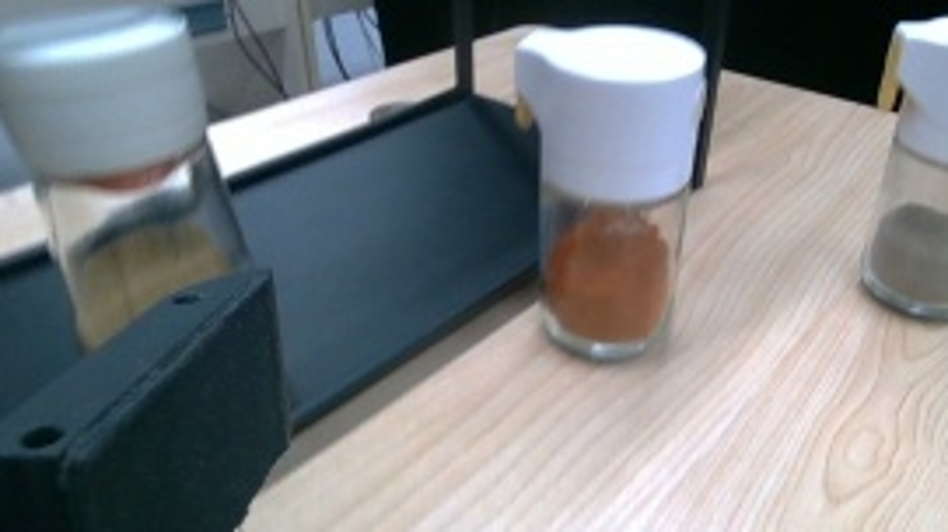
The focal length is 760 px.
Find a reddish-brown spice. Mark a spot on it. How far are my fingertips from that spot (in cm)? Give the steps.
Where the fingertips would meet: at (614, 304), depth ≈ 11.4 cm
Reddish-brown spice: at (606, 274), depth ≈ 30.8 cm
Ahead = object depth − fingertip depth = 30.8 − 11.4 = 19.4 cm
Right of the fingertips ≈ 1.3 cm
Down from the fingertips ≈ 0.1 cm
Distance = √(ahead² + right² + down²) = √(19.4² + 1.3² + 0.1²) = 19.4 cm
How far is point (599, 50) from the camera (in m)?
0.28
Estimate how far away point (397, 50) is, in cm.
153.4
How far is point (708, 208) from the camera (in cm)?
46.1
